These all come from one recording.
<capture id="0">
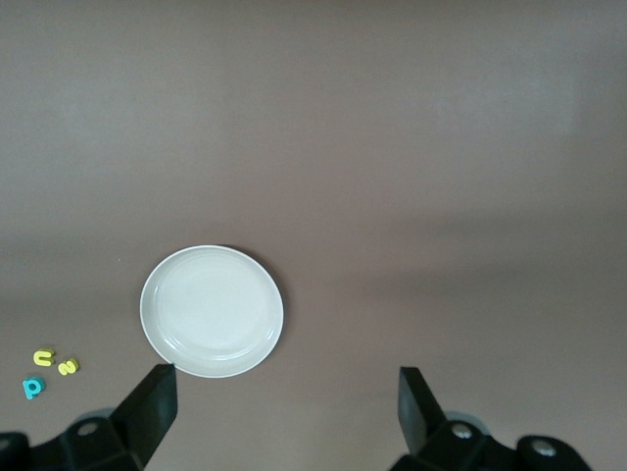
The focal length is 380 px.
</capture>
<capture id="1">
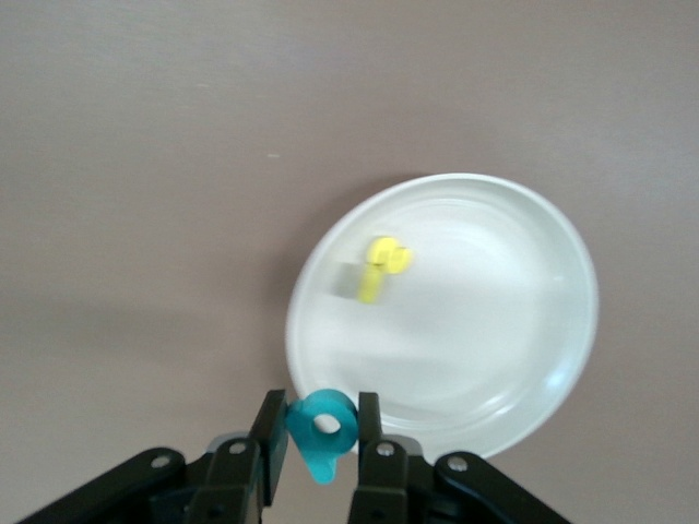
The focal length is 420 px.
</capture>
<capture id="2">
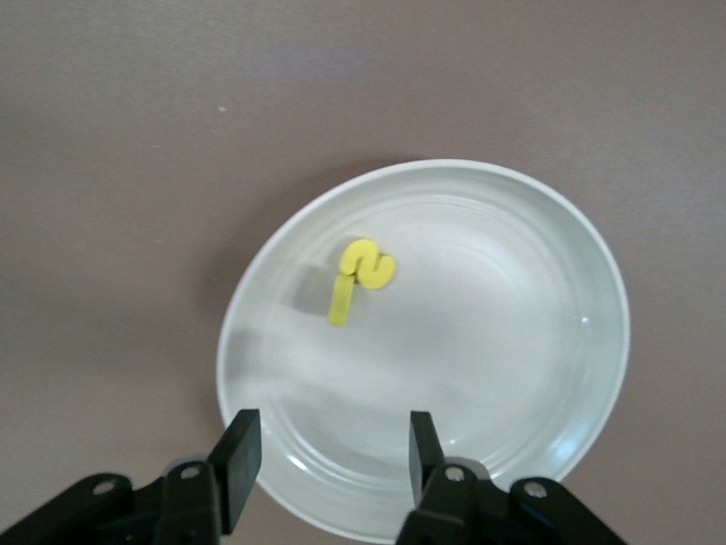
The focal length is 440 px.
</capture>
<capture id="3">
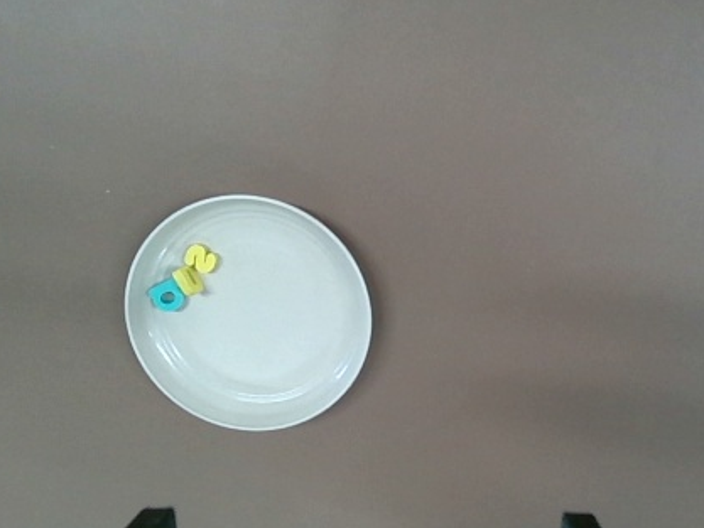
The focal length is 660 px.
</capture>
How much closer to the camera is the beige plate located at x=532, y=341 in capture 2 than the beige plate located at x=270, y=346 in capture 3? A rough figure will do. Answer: 33 centimeters
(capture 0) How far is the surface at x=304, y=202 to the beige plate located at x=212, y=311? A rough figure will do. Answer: 21 centimeters
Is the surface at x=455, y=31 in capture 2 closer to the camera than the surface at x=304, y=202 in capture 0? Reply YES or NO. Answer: YES
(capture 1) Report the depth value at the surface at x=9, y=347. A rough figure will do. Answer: 26 centimeters
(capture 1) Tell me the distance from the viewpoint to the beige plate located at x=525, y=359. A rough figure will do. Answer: 30 centimeters
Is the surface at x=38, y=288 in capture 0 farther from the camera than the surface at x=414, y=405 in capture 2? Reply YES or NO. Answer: YES
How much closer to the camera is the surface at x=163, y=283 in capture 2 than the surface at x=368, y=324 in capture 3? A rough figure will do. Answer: 32 centimeters
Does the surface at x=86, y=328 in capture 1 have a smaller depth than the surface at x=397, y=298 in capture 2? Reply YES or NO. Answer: NO
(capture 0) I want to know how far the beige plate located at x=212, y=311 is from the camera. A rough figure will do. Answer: 55 centimeters
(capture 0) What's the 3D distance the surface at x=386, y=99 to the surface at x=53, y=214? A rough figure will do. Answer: 48 centimeters
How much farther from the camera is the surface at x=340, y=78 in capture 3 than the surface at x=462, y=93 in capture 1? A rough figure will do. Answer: 25 centimeters
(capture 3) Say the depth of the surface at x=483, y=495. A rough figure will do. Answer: 58 centimeters
